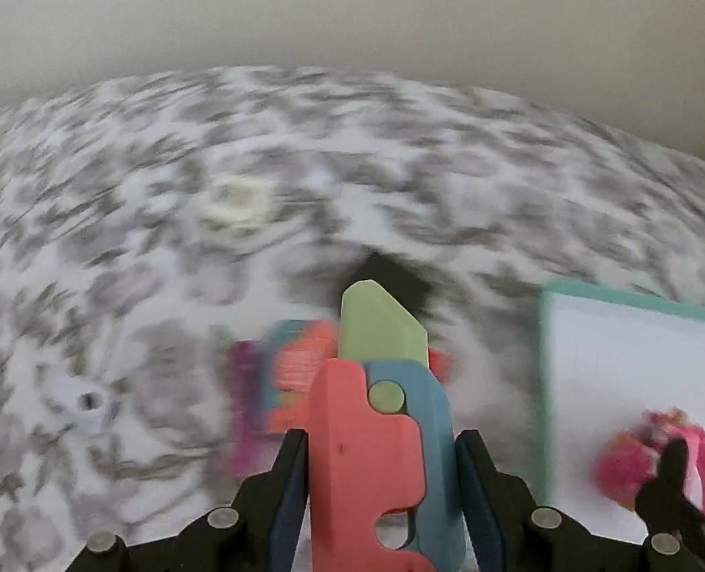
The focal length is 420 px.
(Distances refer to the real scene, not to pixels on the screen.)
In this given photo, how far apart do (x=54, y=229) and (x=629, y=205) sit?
0.548 meters

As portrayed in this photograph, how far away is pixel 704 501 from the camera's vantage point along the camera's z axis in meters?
0.113

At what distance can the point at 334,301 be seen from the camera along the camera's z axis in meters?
0.270

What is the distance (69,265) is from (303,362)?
0.761ft

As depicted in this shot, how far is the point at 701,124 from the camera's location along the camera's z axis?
0.383m

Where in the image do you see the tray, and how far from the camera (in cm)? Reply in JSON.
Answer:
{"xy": [668, 309], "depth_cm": 24.2}

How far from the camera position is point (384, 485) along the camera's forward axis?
94 millimetres

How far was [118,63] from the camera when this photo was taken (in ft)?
1.553

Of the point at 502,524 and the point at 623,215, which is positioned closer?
the point at 502,524

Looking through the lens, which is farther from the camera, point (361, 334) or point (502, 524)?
point (361, 334)

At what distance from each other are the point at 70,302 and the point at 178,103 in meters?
0.261

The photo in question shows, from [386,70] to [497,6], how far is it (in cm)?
15.6

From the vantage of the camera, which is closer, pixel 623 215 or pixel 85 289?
pixel 85 289

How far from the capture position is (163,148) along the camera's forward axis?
14.47 inches

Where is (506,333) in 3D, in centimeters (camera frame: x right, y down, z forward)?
(10.0, 3.0, 25.7)

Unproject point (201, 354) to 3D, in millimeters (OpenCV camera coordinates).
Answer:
(-97, 42, 250)

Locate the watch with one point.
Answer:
[698, 465]

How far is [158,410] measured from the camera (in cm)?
23.0

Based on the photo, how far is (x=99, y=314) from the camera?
267mm
